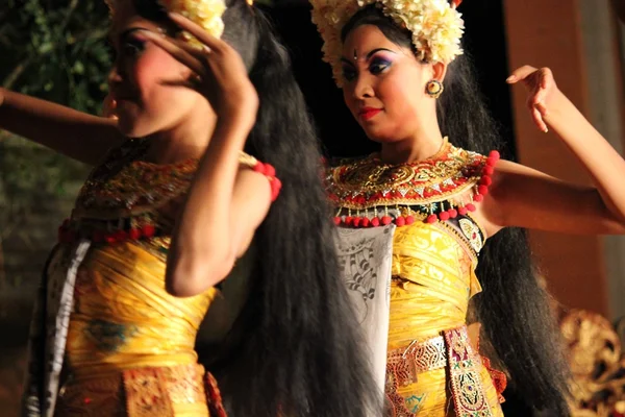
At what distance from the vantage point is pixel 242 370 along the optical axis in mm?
3398

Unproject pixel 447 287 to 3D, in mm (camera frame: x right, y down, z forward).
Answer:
(277, 161, 4367)

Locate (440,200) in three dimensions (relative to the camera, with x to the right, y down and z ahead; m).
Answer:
(0.27, -0.02, 4.47)

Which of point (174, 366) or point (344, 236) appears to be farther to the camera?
point (344, 236)

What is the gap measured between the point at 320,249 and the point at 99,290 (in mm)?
437

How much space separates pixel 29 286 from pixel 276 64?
4287 millimetres

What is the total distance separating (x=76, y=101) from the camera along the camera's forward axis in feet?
24.3

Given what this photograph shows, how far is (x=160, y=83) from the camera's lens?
3203 mm

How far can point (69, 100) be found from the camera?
748 cm

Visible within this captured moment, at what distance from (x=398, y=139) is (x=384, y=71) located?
18cm

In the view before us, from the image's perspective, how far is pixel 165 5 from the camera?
3.22m

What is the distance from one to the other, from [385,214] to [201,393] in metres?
1.34

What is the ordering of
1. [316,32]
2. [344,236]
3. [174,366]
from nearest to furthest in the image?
[174,366], [344,236], [316,32]

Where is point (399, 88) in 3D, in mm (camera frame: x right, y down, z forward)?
(184, -254, 4488)

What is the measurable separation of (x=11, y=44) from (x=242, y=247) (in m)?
4.52

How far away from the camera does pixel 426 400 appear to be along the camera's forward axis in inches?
167

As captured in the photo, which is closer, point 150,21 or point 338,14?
point 150,21

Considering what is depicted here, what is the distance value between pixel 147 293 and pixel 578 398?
284 centimetres

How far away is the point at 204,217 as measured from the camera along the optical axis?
2.91 meters

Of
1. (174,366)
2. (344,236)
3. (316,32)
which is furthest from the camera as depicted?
(316,32)

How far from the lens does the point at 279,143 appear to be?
3457mm

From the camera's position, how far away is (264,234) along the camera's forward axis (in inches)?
132

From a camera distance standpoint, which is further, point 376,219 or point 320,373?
point 376,219
